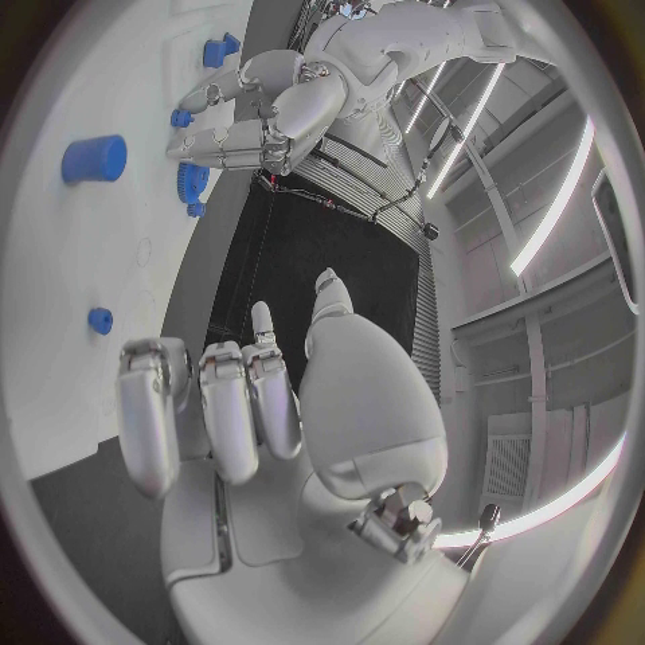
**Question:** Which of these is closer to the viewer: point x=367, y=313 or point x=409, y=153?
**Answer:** Point x=367, y=313

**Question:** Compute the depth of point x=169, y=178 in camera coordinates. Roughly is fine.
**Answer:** Approximately 0.13 metres

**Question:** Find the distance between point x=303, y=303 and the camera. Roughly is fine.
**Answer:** Approximately 1.02 metres

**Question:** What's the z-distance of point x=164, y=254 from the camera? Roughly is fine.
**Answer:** Approximately 0.16 metres

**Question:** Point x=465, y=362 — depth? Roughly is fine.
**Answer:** Approximately 1.81 metres

